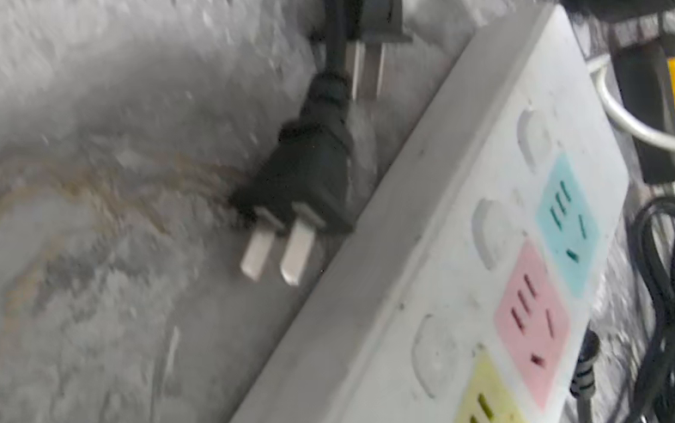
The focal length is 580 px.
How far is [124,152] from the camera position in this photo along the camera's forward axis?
4.53 inches

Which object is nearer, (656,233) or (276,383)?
(276,383)

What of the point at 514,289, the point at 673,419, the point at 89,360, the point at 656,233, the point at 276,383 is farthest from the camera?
the point at 656,233

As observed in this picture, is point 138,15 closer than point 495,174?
Yes

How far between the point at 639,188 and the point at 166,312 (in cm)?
31.3

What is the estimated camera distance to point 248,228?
140mm

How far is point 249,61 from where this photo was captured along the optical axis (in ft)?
0.485

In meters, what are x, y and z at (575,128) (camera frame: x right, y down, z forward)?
(0.071, -0.024, 0.214)

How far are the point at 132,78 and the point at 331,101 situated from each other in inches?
1.91

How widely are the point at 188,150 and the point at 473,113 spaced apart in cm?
8.9

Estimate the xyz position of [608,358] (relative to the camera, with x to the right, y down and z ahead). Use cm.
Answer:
(11.6, 6.4, 30.4)

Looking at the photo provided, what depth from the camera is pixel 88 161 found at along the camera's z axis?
0.354ft

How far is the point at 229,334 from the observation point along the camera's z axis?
13.2 cm

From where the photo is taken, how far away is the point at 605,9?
1.078 feet

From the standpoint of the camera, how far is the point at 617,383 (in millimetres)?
310

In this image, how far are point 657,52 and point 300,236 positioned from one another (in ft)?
1.031

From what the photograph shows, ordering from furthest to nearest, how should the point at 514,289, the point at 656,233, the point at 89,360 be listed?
the point at 656,233 → the point at 514,289 → the point at 89,360

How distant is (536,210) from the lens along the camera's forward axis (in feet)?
0.616

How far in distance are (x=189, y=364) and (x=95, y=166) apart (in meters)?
0.045

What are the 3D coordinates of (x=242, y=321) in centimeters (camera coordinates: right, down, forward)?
(-2.3, 2.4, 13.5)

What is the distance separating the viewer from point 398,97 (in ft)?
0.652
